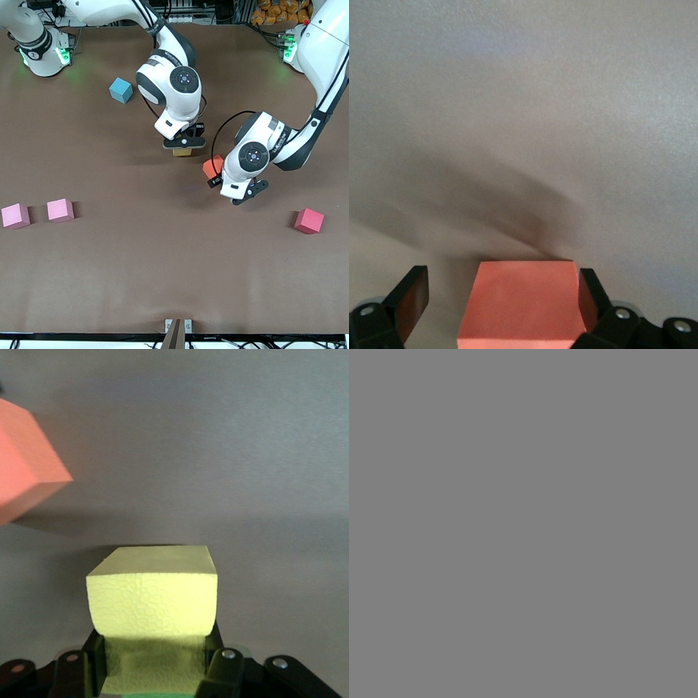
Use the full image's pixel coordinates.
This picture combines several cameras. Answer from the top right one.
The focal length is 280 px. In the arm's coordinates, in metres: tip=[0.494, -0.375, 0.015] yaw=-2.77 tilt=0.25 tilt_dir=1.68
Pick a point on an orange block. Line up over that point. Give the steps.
Orange block: pixel (526, 304)
Going straight down, the gripper lands at: (503, 284)
Gap right in the image ≈ 0.015 m
Gap up in the image ≈ 0.000 m
Image right, in the arm's axes = (cos(yaw), sin(yaw)) = (cos(-2.77), sin(-2.77)) = (-0.932, -0.363)
Image up, in the arm's axes = (-sin(yaw), cos(yaw)) = (0.363, -0.932)
Move = gap right × image right + gap up × image up = 0.015 × (-0.932, -0.363) + 0.000 × (0.363, -0.932) = (-0.014, -0.005) m
New position = tip + move = (0.494, -0.375) + (-0.014, -0.005) = (0.480, -0.380) m
Length of the move = √((-0.014)² + (-0.005)²) = 0.015 m
Lined up before moving (within 0.02 m)? 0.015 < 0.02, so yes
